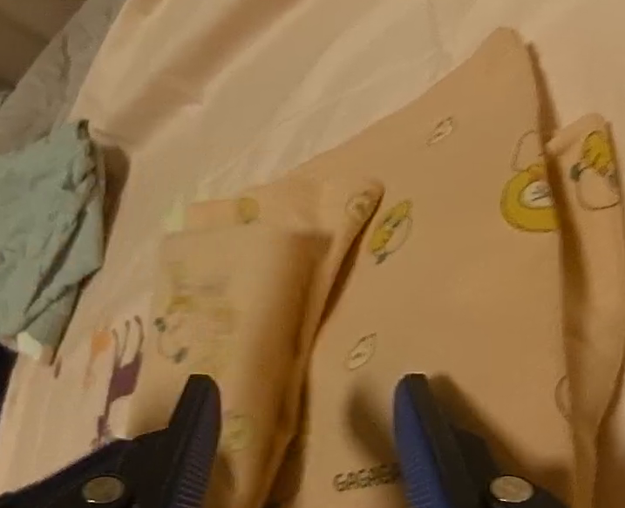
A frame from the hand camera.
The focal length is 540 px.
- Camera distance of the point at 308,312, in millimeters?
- Looks like 199 millimeters.
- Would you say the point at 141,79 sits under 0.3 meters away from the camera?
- No.
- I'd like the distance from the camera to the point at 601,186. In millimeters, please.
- 138 millimeters.
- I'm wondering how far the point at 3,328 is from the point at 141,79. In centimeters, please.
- 34.9 centimeters
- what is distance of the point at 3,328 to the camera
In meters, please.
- 0.575 meters or so.
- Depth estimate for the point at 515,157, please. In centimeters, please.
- Approximately 15.3 centimeters.
